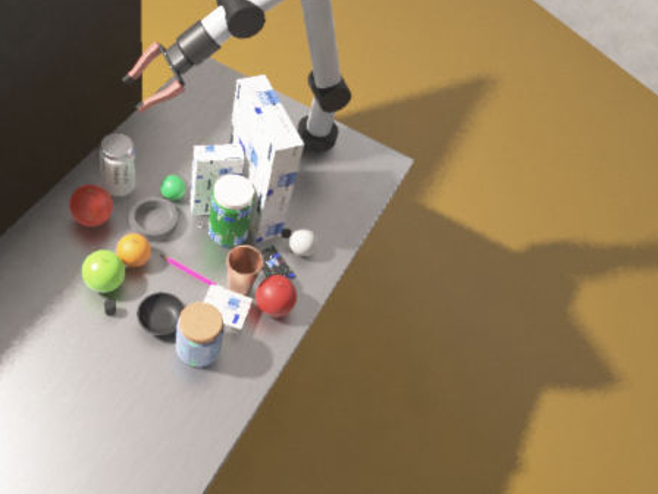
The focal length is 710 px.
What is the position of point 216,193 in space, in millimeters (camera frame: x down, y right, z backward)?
(-102, -213, -1332)

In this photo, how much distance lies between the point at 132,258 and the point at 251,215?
0.837ft

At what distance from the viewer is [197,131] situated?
1597 mm

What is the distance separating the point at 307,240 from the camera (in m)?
1.419

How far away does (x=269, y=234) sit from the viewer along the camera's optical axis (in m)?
1.451

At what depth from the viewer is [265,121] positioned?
1.265 meters

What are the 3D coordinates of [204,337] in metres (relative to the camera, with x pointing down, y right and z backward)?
(0.152, -0.211, -1.201)

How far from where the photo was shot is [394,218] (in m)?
2.383

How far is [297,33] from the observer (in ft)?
9.302

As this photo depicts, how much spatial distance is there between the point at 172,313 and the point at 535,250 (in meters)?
1.470

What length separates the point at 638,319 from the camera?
2345 millimetres

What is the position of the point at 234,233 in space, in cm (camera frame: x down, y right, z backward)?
(-2.8, -18.8, -139.3)

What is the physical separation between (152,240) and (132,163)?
0.158 metres

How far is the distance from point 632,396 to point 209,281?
4.639 ft

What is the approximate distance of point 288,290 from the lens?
1.327 metres

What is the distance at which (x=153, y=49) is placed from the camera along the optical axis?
133.1 centimetres
